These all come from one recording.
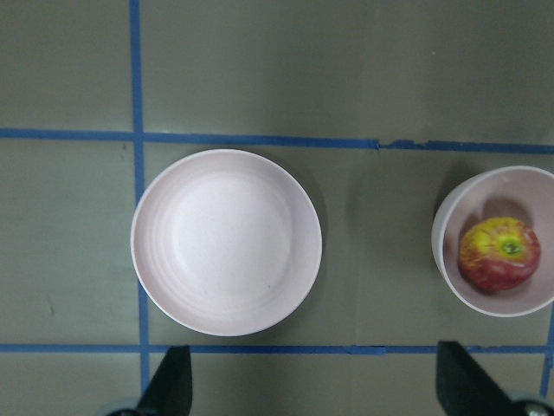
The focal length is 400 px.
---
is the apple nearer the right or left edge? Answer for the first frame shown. Right.
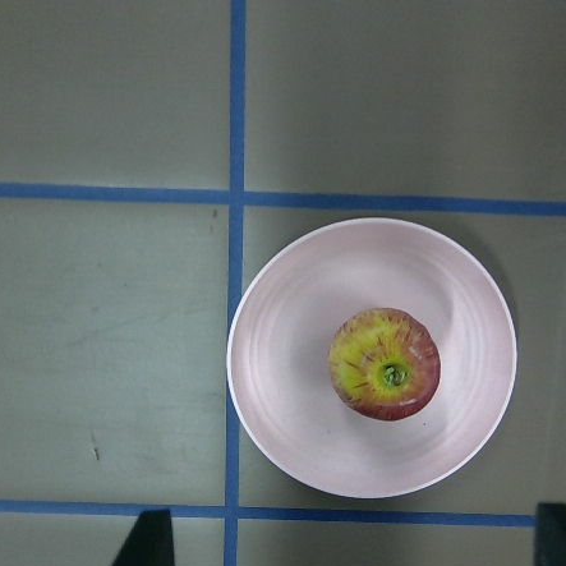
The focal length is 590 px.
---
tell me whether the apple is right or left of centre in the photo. Right.
